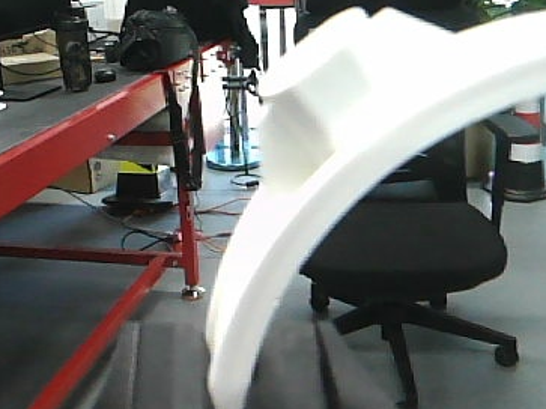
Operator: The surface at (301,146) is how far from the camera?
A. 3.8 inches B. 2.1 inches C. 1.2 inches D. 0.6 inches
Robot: A
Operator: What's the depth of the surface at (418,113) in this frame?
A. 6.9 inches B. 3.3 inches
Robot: B
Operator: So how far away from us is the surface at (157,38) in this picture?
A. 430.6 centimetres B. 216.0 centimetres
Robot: B
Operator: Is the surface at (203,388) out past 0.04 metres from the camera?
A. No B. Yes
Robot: B
